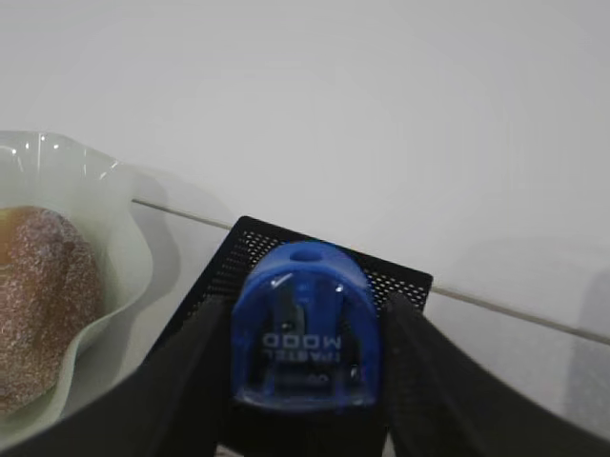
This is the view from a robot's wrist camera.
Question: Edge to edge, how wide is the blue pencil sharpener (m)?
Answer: Roughly 0.034 metres.

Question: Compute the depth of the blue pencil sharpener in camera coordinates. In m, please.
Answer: Around 0.105 metres.

